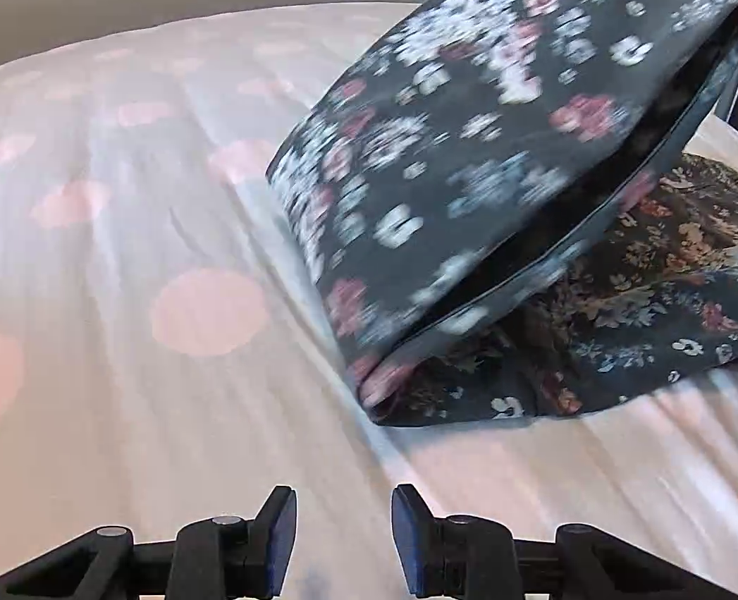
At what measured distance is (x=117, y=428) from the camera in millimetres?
225

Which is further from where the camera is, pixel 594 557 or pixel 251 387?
pixel 251 387

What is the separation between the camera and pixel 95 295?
0.293m

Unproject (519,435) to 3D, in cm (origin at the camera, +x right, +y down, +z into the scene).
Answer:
(7.4, 6.4, 24.4)

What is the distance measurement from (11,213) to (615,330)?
1.519 feet

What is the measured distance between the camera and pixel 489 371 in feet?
0.872

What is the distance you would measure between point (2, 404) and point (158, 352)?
9.4 centimetres

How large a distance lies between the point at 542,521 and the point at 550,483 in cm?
2.1

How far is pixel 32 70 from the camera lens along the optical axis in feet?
2.281

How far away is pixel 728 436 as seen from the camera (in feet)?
0.828

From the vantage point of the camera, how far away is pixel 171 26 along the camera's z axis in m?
0.860

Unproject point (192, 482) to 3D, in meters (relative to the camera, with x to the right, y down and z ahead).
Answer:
(-0.077, 0.078, 0.209)

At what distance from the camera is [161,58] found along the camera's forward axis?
2.239ft

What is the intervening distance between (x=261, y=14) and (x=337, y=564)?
3.289ft

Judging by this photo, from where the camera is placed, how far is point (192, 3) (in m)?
1.472

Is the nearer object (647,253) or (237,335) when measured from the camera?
(237,335)

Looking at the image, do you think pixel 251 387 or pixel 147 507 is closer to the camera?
pixel 147 507

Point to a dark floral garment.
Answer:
(521,135)
